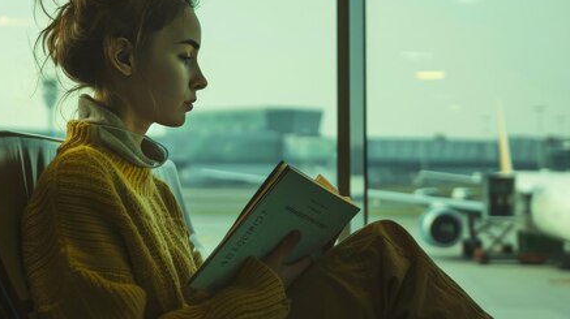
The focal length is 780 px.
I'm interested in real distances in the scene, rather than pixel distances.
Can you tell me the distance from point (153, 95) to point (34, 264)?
35 cm

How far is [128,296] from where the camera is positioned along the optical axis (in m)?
1.04

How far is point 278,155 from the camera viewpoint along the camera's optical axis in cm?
1619

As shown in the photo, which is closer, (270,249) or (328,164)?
(270,249)

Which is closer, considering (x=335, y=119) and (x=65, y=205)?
(x=65, y=205)

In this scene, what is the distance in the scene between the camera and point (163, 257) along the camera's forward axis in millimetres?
1183

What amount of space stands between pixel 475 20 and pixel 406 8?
282 centimetres

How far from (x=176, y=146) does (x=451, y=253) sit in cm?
841

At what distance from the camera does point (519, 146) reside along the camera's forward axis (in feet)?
41.5

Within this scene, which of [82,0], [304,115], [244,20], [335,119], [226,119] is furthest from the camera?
[226,119]

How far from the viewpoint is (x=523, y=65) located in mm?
11736

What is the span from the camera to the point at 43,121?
118 inches

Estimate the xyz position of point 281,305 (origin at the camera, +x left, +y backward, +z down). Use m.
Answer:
(0.01, -1.14, 0.21)

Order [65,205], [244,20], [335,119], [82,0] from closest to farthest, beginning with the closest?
[65,205], [82,0], [335,119], [244,20]

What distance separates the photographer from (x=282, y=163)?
112 centimetres

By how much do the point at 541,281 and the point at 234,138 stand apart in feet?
26.1

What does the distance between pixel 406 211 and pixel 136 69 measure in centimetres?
1819

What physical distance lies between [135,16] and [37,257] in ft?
1.44

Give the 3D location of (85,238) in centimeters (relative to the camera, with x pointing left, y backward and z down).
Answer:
(28, -107, 11)

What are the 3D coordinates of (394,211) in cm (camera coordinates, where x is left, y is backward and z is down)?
(-244, -1741, 116)

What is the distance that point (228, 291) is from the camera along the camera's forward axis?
1150 mm

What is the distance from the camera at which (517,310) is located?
813 centimetres
